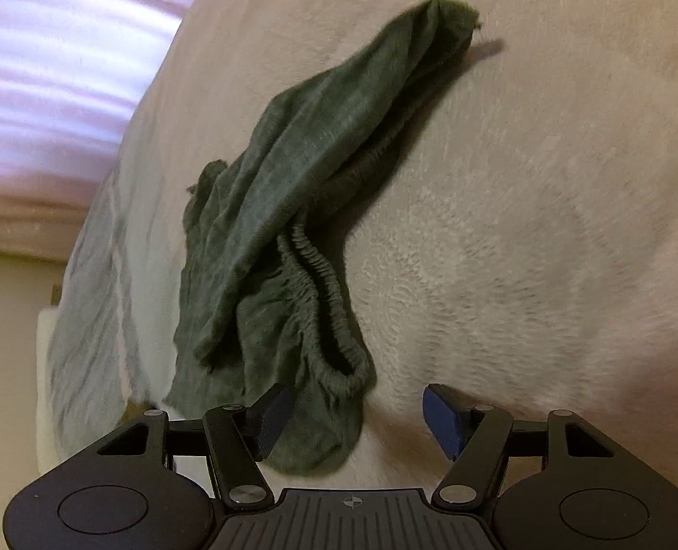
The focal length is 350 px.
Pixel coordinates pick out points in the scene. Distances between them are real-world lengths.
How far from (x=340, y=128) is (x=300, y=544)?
17.8 cm

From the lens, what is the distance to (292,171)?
0.199m

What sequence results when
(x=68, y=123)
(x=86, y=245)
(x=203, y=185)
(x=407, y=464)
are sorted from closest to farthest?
(x=407, y=464) → (x=203, y=185) → (x=86, y=245) → (x=68, y=123)

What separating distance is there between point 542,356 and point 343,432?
0.408 ft

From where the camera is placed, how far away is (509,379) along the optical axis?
0.143m

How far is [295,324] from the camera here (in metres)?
0.216

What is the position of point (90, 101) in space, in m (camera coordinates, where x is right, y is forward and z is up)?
(-1.096, 1.192, 0.803)

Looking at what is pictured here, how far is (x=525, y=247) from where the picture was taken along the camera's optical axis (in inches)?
5.78

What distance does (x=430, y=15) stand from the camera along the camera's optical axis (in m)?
0.146

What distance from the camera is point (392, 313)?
0.626ft

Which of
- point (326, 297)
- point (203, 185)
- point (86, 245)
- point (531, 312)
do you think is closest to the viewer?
point (531, 312)

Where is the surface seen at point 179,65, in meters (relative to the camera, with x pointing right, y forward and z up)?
(-0.367, 0.679, 0.493)

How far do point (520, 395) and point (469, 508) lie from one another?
0.336 ft

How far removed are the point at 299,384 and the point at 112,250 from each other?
741mm

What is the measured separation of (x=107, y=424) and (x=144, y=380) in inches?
5.29

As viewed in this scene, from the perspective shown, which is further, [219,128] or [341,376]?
[219,128]

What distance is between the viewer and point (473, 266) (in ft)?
0.535

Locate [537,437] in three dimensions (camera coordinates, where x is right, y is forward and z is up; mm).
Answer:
(51, 75, -40)

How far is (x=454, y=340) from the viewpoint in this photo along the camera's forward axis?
0.165 m

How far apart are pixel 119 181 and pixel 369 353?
0.925 meters

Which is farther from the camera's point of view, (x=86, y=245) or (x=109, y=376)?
(x=86, y=245)

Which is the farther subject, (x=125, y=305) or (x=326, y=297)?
(x=125, y=305)

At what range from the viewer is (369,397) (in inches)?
7.65
